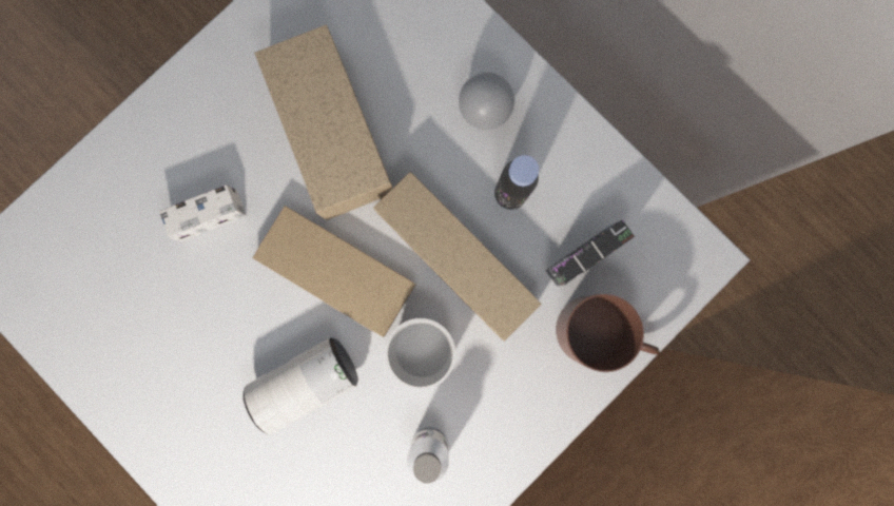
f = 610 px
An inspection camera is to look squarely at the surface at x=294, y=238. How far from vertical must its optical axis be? 0°.
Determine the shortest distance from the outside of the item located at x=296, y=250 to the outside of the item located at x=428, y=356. 11 mm.
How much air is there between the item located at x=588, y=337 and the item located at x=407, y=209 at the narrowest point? 30 mm.
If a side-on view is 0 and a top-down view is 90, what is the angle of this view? 85°.
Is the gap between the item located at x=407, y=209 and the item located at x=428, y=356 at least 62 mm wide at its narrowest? No.
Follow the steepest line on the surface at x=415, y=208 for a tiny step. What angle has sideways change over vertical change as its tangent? 90°.
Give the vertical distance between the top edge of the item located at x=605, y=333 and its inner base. 72 mm.
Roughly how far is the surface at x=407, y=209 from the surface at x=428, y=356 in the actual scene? 185 mm.
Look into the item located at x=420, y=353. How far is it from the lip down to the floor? 62 mm.
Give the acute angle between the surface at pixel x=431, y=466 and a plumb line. 90°.
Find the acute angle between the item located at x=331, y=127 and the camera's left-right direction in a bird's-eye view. 68°.
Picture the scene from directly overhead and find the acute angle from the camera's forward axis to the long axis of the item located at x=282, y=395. 60°.
